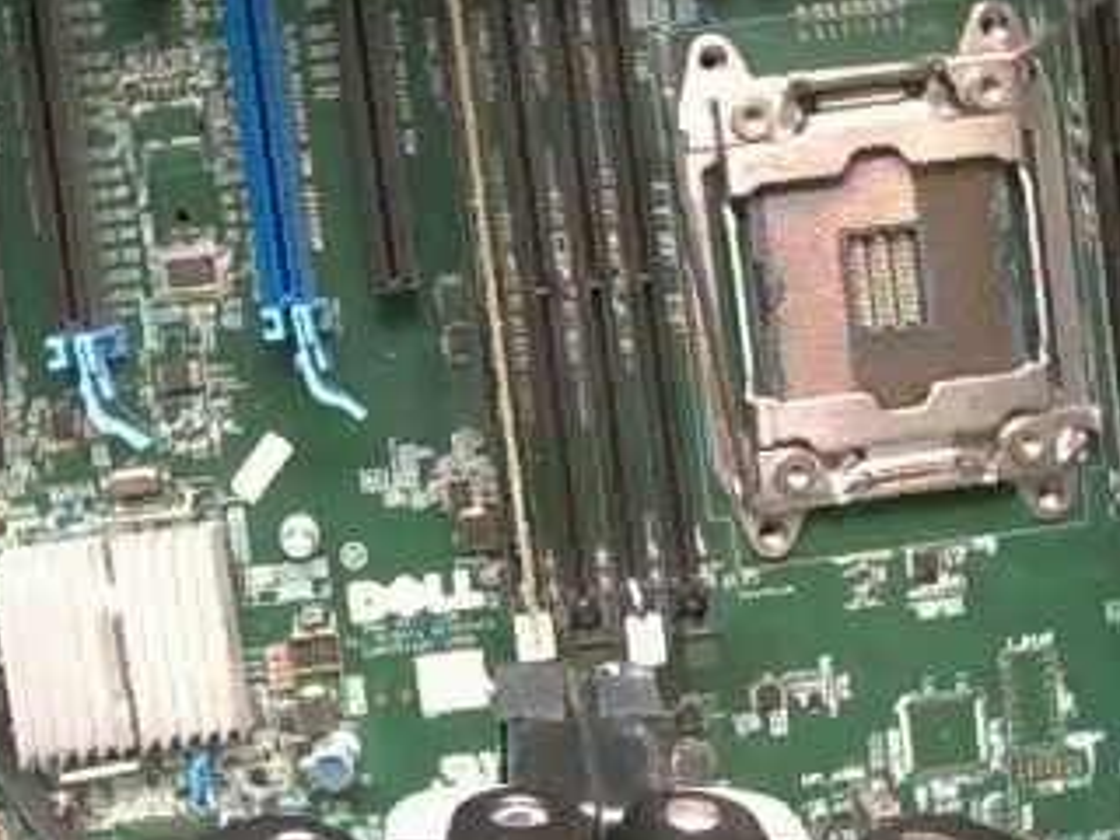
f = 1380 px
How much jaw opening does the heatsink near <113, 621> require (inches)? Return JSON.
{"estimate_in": 1.8}
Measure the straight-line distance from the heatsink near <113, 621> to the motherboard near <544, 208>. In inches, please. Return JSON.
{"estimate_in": 4.5}
